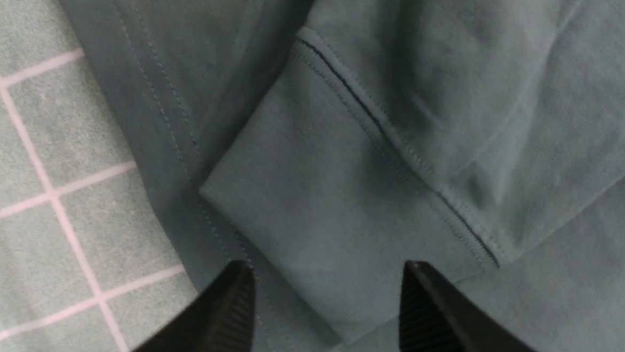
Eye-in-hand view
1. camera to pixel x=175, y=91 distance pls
6 inches.
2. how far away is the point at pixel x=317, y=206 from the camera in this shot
6 inches.
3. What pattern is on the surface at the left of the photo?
It has a grid of pale pink lines on a speckled grey background.
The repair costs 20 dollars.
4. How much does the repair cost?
20 dollars
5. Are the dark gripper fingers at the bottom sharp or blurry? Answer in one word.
Blurry
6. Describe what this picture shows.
Two dark gripper fingers reach in from the bottom edge over a dark grey-green stitched garment or cloth, which lies on a grey surface with pale pink lines.
